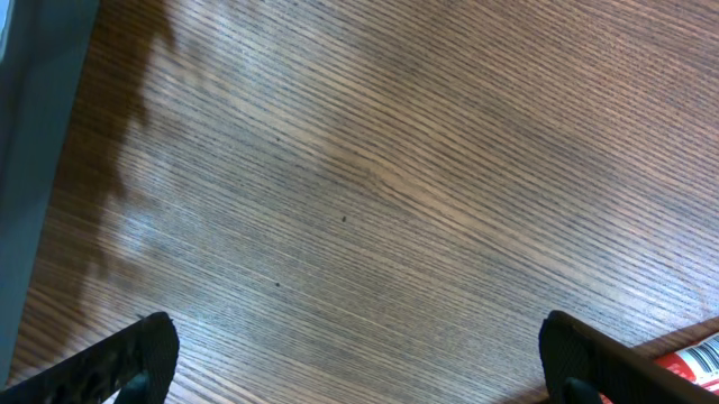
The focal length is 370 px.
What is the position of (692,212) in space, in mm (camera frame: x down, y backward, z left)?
(4, -152, -140)

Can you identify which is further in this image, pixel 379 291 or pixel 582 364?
pixel 379 291

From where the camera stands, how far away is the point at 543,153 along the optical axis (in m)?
0.152

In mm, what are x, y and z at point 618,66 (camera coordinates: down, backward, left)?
(-54, -144, -103)

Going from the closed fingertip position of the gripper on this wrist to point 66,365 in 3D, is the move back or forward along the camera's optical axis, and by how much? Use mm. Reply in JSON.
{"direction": "back", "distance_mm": 30}

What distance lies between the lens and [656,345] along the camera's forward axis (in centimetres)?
16.4

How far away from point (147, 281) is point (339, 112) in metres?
0.126

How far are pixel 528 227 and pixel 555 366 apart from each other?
80 millimetres

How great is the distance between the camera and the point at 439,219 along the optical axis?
161 mm

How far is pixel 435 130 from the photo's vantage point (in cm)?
15.4

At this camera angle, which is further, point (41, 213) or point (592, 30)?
point (41, 213)

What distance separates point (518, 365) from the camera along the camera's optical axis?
0.172 meters

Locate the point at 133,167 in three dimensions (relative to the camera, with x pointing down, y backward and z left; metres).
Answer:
(-0.016, -0.168, 0.106)

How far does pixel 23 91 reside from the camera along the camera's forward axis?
13.2 centimetres

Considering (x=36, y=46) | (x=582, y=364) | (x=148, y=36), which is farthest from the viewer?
(x=148, y=36)

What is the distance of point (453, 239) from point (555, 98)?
0.236 feet

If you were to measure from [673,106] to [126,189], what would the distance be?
0.240 m

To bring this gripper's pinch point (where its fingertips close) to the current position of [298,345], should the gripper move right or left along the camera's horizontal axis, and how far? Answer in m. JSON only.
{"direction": "left", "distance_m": 0.030}

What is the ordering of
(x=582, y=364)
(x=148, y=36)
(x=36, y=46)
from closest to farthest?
(x=582, y=364) < (x=36, y=46) < (x=148, y=36)

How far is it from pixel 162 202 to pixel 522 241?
0.166 metres

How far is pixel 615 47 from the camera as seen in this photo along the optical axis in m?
0.143

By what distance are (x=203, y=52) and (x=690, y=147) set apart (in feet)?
0.677

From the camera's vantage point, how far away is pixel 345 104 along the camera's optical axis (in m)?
0.155

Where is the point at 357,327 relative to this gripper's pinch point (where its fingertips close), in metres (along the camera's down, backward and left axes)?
(0.026, -0.079, 0.001)

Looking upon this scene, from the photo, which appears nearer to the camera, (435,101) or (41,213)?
(435,101)

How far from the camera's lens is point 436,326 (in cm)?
17.1

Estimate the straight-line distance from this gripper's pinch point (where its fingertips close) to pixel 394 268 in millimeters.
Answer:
74
